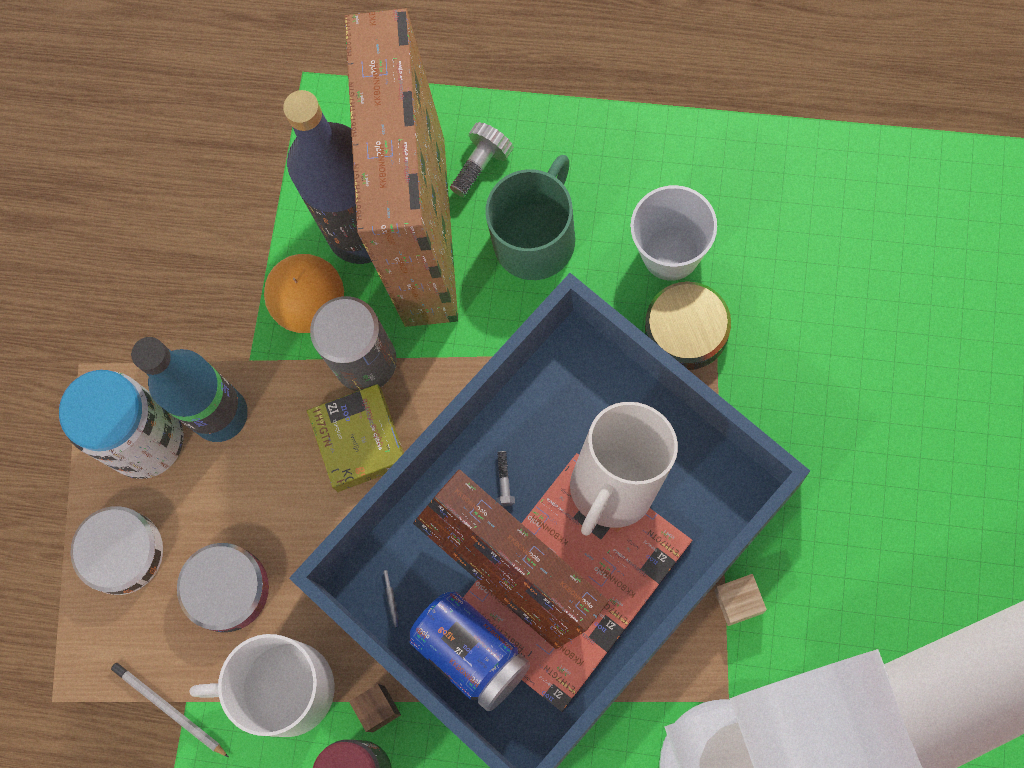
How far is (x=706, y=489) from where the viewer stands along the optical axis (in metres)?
1.430

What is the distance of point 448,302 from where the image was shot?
1.432m

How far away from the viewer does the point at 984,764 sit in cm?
135.1

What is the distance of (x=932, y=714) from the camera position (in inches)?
32.91

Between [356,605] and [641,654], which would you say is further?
[356,605]

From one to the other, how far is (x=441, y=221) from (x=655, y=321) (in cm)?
23.4

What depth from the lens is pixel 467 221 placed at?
1522 millimetres

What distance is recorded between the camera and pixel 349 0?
2.561m

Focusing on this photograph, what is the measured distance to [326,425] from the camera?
1.448 m

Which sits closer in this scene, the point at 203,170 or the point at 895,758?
the point at 895,758

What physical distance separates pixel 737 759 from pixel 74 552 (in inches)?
29.10

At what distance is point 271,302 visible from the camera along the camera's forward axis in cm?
145.1

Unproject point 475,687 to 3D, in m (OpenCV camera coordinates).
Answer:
(-0.033, 0.278, 1.326)

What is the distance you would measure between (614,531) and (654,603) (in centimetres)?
7.9

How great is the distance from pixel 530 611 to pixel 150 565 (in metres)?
0.381

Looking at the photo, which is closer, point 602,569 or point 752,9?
point 602,569

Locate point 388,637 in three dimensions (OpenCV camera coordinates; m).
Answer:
(-0.121, 0.248, 1.417)
